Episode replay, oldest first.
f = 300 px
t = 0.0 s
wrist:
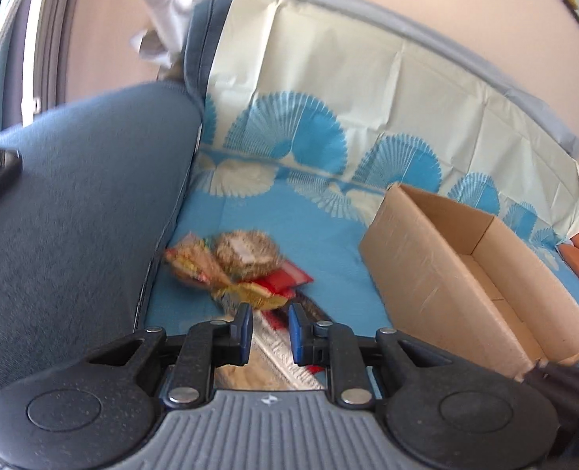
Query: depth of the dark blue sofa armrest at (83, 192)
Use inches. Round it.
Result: 6 inches
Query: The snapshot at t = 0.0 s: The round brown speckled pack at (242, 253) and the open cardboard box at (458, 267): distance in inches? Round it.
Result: 9 inches
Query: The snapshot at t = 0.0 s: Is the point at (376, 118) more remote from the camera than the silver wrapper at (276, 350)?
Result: Yes
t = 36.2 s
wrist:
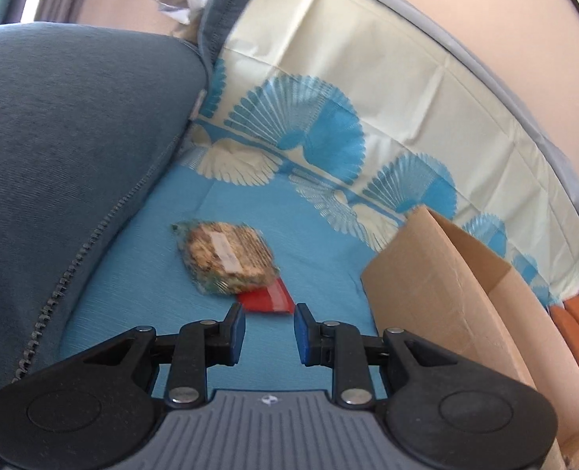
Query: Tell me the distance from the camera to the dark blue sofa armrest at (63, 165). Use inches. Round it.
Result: 4 inches
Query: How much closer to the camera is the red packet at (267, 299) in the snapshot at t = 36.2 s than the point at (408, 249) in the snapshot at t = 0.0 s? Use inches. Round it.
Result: 4 inches
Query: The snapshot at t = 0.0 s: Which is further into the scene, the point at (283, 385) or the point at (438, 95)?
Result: The point at (438, 95)
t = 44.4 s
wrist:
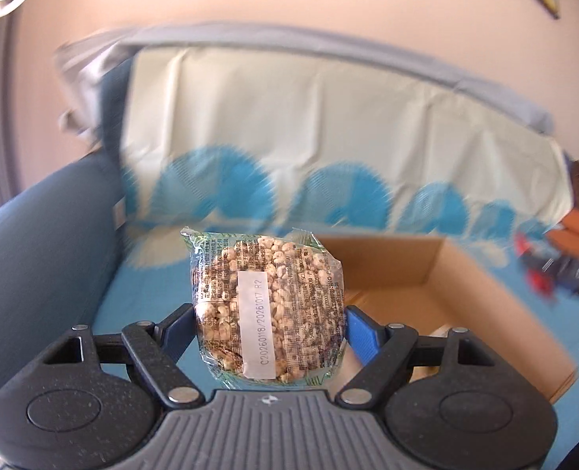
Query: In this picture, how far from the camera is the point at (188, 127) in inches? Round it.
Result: 21 inches
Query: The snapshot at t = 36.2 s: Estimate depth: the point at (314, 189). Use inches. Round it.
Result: 21 inches
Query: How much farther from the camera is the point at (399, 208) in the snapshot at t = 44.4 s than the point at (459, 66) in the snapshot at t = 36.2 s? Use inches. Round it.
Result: 8 inches
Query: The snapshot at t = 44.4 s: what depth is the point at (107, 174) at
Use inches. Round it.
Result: 19 inches
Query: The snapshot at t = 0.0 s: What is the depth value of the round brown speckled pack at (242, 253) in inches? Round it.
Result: 13 inches
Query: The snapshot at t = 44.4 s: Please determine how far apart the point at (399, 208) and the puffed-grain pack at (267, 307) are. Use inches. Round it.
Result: 26 inches
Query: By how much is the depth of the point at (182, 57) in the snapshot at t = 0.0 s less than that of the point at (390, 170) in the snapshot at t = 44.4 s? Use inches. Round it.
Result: 7 inches
